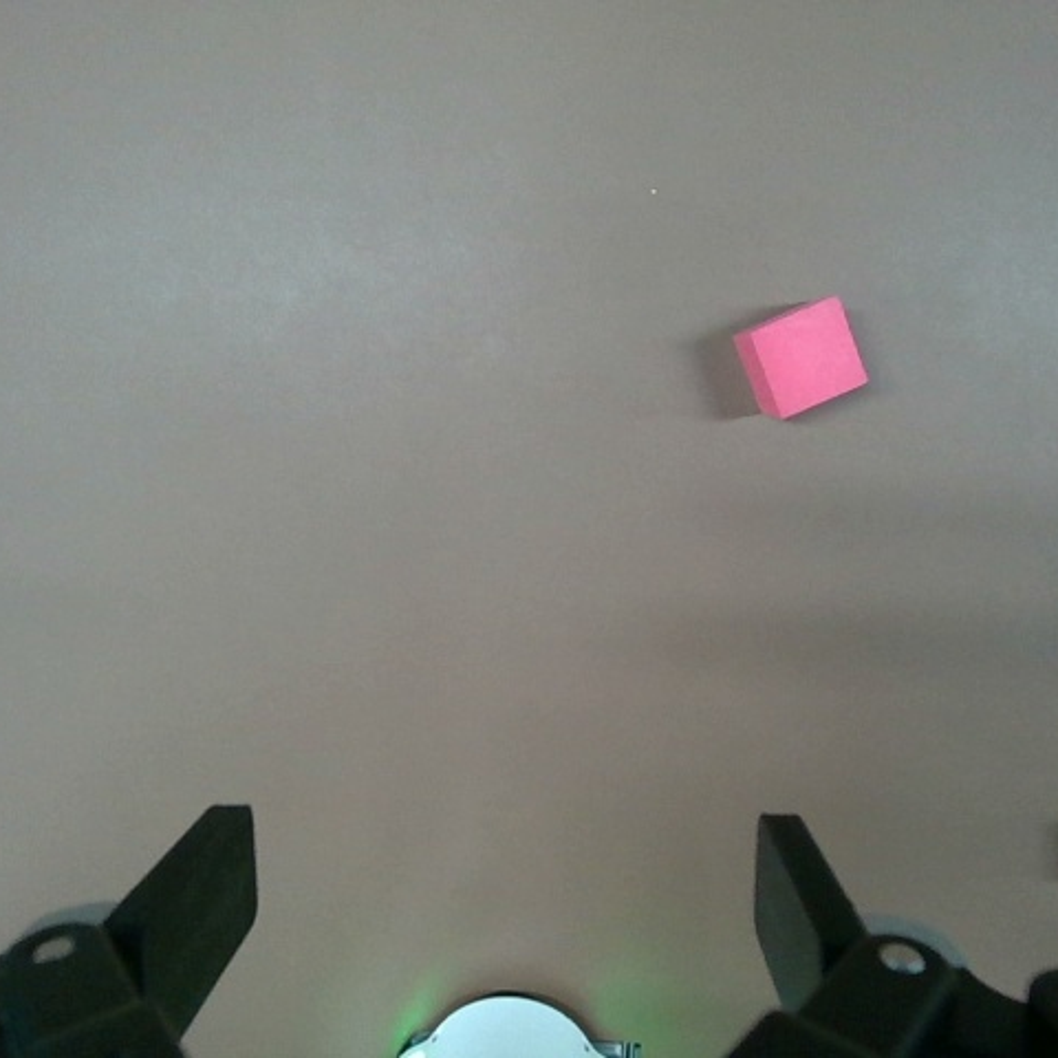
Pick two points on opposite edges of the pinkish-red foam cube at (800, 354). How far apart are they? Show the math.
Physical size ≈ 6.0 cm
Edges: (785, 315), (819, 403)
Size in the image = sqrt((819 - 785)^2 + (403 - 315)^2) = 94 px
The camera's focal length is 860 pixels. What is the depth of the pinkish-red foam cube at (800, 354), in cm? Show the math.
Depth = focal length * physical size / size in the image = 860 * 6.0 / 94 = 54.9 cm
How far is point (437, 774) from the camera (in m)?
0.669
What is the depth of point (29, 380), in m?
0.614
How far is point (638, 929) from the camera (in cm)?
69.2
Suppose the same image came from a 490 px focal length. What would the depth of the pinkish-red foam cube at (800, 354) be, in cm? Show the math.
Depth = focal length * physical size / size in the image = 490 * 6.0 / 94 = 31.3 cm
